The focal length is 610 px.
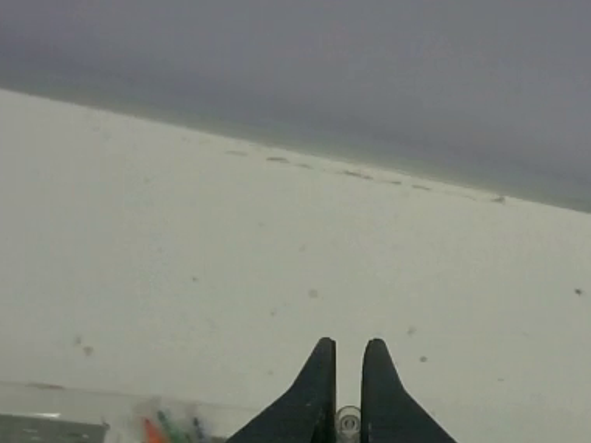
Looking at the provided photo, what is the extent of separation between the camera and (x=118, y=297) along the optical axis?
1.619 ft

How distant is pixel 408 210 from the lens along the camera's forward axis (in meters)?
0.596

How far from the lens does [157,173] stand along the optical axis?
0.576 metres

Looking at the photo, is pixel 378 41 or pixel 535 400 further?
pixel 378 41

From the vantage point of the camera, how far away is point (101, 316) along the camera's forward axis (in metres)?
0.482

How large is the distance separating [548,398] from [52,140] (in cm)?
49.3

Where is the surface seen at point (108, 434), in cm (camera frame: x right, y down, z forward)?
(-9.1, 10.4, 30.2)

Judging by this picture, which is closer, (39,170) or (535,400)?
(535,400)

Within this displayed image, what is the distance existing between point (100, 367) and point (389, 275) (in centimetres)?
25.0

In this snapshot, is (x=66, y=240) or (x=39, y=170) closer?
(x=66, y=240)

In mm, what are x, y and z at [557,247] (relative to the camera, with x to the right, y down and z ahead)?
(269, 26, 595)

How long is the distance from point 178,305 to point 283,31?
259 mm

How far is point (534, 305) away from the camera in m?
0.546

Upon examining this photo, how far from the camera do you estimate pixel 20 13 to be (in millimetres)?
591

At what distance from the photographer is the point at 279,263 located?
0.535m

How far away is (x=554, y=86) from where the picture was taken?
22.24 inches

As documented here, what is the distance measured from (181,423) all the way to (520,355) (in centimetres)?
32.9
